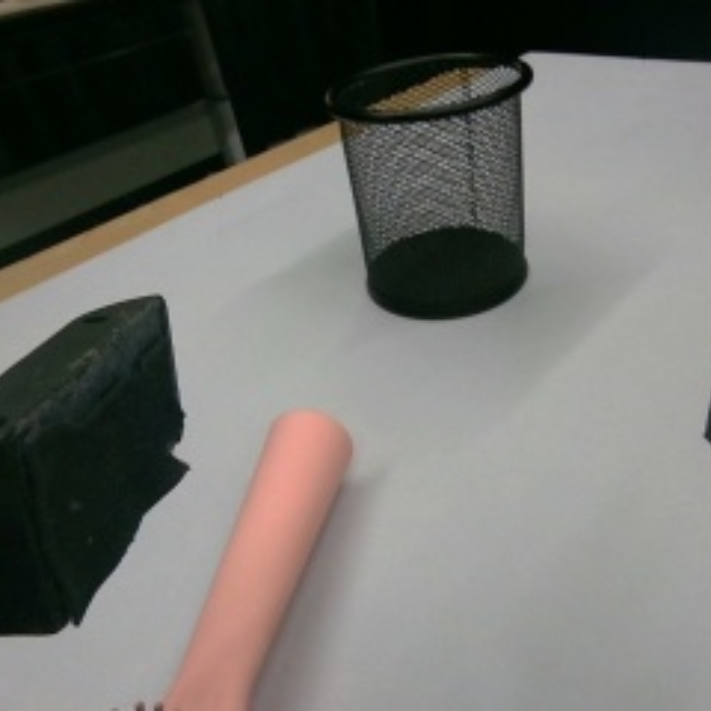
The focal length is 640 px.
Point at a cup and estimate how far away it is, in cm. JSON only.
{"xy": [436, 182], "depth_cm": 26.8}
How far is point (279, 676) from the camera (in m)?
0.17
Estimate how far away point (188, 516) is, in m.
0.23
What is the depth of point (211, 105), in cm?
180.2
